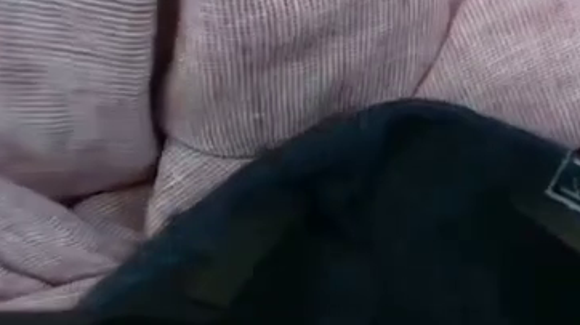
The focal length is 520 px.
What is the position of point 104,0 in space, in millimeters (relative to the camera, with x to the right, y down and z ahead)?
(-28, -25, 82)

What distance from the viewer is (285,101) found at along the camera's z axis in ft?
0.298

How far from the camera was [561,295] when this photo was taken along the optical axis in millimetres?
76

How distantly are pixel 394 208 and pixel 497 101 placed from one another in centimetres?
2.8

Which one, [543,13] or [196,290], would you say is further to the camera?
[543,13]

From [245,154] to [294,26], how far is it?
27 mm

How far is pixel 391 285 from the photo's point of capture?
0.333ft

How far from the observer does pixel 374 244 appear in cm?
10.1

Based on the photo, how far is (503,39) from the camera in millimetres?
93

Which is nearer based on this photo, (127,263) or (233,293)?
(233,293)

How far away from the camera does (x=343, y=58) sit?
0.088 m

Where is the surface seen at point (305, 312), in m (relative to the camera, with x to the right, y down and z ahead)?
(0.003, 0.027, 0.097)

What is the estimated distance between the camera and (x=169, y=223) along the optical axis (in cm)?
9.8

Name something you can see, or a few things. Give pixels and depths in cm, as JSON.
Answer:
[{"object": "dark sock", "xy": [388, 229], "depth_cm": 10.0}]

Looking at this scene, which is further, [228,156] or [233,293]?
[228,156]

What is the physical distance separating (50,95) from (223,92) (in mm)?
29

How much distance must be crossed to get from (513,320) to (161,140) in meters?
0.074

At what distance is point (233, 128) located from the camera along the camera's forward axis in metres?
0.093
